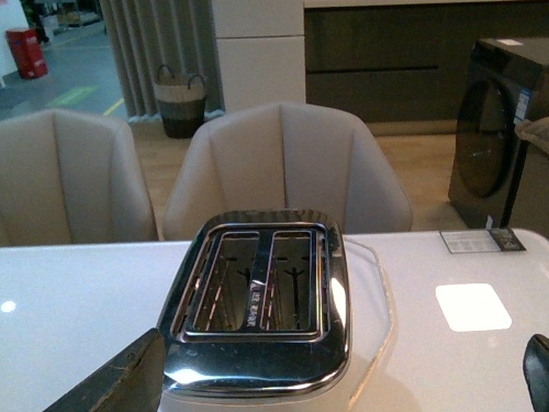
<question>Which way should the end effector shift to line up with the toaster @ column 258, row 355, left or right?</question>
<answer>Left.</answer>
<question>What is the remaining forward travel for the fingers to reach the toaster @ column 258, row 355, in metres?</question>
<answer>0.150 m.</answer>
